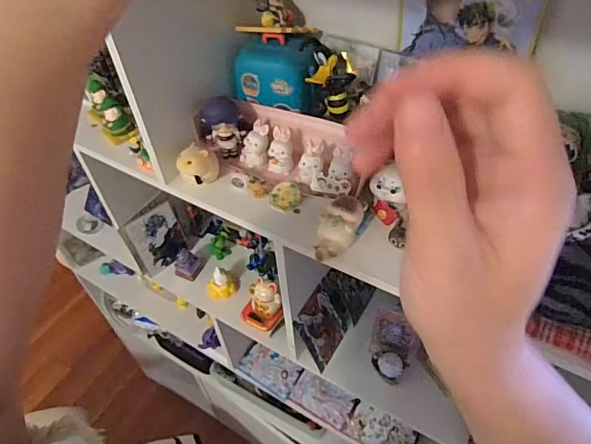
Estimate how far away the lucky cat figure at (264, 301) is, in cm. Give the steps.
Endpoints: (273, 282), (257, 328)
True size ≈ 7.9 cm
Size in pixels = √((273 − 257)² + (328 − 282)²) = 49 px
Focal length ≈ 450 px
Depth = focal length × true size / size in pixels = 450 × 7.9 / 49 = 72.6 cm
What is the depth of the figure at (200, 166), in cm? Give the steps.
Endpoints: (175, 164), (219, 164)
True size ≈ 5.0 cm
Size in pixels = 219 − 175 = 44 px
Depth = focal length × true size / size in pixels = 450 × 5.0 / 44 = 51.1 cm
